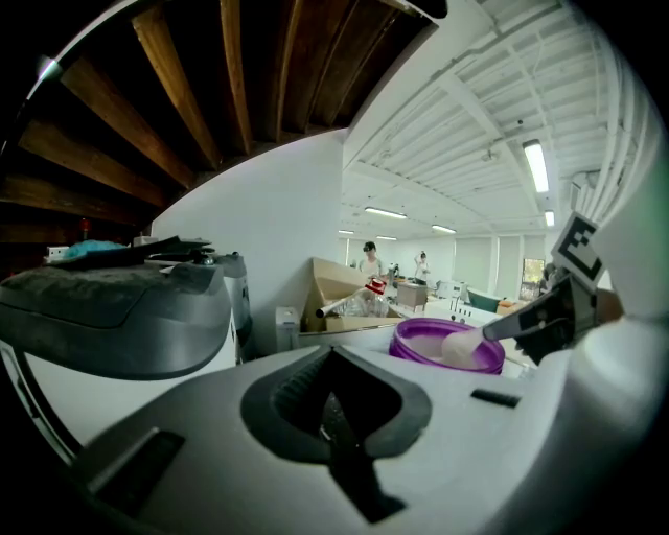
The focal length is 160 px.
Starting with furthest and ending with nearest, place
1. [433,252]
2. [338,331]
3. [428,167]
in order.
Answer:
[433,252]
[428,167]
[338,331]

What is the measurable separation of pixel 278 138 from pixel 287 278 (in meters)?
1.20

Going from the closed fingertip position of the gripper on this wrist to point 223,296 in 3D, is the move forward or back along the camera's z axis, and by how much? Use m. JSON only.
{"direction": "forward", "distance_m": 0.196}

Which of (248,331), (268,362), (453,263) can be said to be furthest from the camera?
(453,263)

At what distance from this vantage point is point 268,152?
3.706 ft

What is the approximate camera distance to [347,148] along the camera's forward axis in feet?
4.94

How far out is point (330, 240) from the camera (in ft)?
4.88

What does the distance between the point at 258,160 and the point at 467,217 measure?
4989 mm

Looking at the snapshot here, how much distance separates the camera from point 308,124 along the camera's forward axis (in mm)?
1141

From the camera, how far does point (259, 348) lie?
4.283ft

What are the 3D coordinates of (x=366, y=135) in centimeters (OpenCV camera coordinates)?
(34.1, -130.8, 126.4)

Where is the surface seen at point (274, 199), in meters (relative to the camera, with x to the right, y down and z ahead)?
(-0.485, -0.584, 1.230)

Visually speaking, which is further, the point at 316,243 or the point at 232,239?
the point at 316,243

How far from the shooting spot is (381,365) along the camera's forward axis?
0.08 metres

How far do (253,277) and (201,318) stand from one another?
45.87 inches

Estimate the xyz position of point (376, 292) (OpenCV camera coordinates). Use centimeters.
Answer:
(23.7, 12.8, 80.5)

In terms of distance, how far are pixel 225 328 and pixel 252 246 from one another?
1.11m

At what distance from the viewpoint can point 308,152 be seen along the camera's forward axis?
1.27 meters

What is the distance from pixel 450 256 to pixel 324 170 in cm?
542.9

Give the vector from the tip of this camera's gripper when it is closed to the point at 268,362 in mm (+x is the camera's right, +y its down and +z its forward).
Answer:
(-44, 0, -33)

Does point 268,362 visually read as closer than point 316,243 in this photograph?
Yes

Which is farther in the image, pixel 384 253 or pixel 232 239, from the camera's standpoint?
pixel 384 253

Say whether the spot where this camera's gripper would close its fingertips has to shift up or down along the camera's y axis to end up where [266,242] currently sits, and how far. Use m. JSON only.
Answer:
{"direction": "up", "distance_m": 0.262}

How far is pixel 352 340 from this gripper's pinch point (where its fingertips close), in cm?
42.0

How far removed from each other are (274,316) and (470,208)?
4.70 meters

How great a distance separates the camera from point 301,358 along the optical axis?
0.08 metres

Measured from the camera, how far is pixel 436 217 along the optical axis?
4031mm
